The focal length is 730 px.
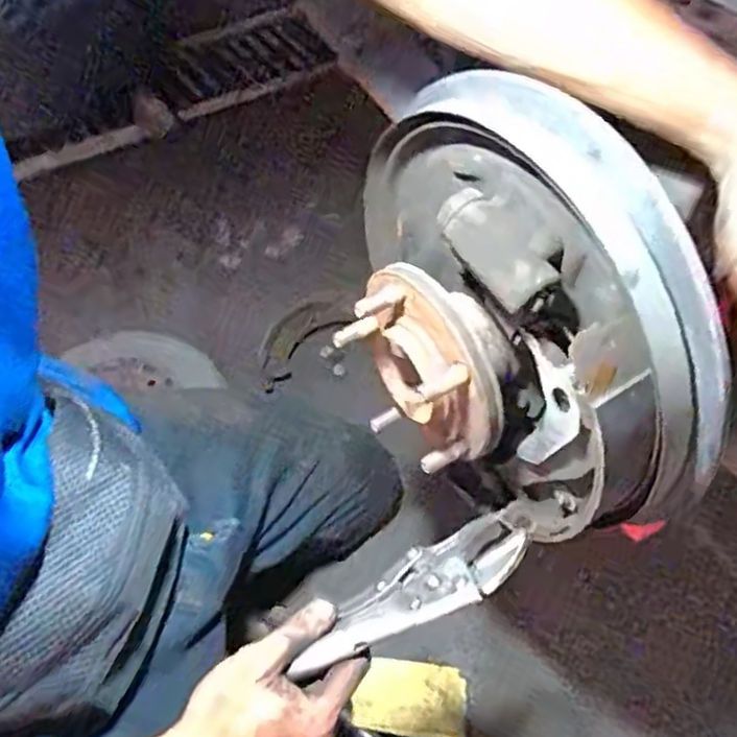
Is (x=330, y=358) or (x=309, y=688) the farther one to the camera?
(x=330, y=358)

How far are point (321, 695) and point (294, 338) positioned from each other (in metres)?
0.64

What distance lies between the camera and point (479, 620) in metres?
0.80

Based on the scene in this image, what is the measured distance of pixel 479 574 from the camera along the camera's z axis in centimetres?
44.4

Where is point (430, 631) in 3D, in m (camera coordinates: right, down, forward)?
(0.067, 0.282, 0.783)

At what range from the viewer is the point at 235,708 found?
436mm

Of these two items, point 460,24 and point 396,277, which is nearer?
point 460,24

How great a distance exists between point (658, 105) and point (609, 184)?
45mm

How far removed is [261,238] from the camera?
117.7 centimetres

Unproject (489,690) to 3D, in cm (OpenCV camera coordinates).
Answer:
(12.5, 33.5, 75.7)

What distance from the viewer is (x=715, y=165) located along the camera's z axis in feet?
1.25

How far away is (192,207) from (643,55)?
932 millimetres

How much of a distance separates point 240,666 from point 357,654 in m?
0.07

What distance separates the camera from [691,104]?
364 millimetres

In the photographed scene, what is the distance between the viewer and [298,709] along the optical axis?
442 millimetres

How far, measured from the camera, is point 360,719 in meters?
0.70

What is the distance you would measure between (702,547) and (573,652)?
191 mm

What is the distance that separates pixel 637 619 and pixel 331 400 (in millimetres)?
460

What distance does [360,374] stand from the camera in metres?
1.00

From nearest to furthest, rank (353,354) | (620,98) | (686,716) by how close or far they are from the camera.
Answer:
(620,98) → (686,716) → (353,354)

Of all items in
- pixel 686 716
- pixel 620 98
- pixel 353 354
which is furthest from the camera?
pixel 353 354

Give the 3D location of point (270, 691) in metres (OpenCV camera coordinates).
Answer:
(-0.060, 0.197, 0.444)

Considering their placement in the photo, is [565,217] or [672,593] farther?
[672,593]
